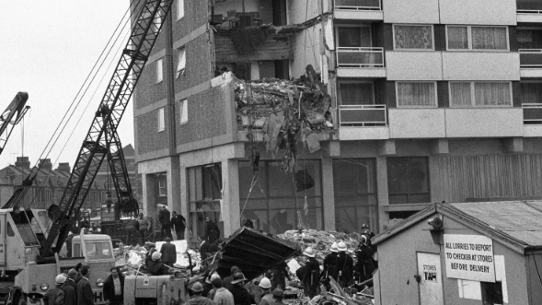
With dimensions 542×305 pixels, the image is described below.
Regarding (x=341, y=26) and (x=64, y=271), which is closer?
(x=64, y=271)

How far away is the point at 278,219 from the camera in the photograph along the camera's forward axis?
142ft

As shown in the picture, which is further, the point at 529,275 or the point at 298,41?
the point at 298,41

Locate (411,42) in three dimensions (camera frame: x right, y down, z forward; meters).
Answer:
(6.56, -5.11, 43.71)

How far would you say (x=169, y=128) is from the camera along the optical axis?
4987 centimetres

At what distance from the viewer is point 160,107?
51500mm

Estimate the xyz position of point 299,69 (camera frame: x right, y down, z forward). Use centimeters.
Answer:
(138, -402, 4525)

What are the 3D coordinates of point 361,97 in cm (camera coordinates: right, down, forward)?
(422, -259, 4390)

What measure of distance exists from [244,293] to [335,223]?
83.1ft

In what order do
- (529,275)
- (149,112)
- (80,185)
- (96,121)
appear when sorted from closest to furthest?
(529,275) → (80,185) → (96,121) → (149,112)

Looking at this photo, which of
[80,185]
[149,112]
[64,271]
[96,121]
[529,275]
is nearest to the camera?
[529,275]

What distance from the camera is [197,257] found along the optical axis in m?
38.1

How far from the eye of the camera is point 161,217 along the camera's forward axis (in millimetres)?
42859

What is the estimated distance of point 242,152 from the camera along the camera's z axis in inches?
1644

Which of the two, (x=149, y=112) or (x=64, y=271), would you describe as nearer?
(x=64, y=271)

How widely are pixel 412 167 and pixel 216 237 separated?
37.3ft

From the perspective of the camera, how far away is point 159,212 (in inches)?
1723

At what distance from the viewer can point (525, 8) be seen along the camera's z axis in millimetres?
46123

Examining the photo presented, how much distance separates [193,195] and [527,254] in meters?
33.9

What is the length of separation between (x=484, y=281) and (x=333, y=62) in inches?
1087

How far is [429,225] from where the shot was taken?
56.2 feet

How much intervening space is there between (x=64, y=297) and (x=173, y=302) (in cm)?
341

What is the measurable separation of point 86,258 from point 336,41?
2107 cm
